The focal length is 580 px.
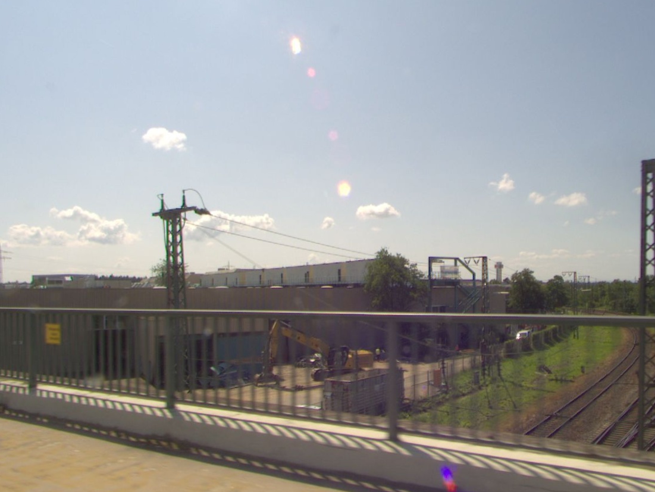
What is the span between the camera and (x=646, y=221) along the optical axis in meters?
15.0

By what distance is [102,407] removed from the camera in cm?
594

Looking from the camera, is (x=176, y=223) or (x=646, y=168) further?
(x=176, y=223)

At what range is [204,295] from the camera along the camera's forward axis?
73.2 meters

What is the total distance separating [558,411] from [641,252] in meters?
32.0

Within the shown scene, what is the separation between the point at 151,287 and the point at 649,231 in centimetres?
6287

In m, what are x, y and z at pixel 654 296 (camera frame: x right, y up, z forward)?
(8.64, -1.28, 14.60)

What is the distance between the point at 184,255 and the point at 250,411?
23117 mm

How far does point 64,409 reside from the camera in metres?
6.32

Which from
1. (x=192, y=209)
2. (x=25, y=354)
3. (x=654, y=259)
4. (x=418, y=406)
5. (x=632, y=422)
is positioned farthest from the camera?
(x=418, y=406)

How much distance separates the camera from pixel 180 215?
24888 mm

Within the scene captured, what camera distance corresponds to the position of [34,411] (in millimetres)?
6656

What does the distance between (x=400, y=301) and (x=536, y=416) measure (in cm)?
3609

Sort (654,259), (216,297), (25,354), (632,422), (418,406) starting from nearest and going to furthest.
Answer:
(25,354) < (654,259) < (632,422) < (418,406) < (216,297)

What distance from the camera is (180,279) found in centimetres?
2466

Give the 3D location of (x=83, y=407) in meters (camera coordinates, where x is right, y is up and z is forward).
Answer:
(-2.46, -1.59, 6.12)

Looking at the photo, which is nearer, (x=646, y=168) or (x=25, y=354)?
(x=25, y=354)

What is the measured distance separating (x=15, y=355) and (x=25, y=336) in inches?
16.6

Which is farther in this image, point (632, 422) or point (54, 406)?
point (632, 422)

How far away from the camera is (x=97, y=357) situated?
6346 mm

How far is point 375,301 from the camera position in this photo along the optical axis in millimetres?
78288

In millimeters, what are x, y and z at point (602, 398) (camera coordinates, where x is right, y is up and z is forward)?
(23986, -12719, 47949)

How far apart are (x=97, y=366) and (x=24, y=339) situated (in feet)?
4.66
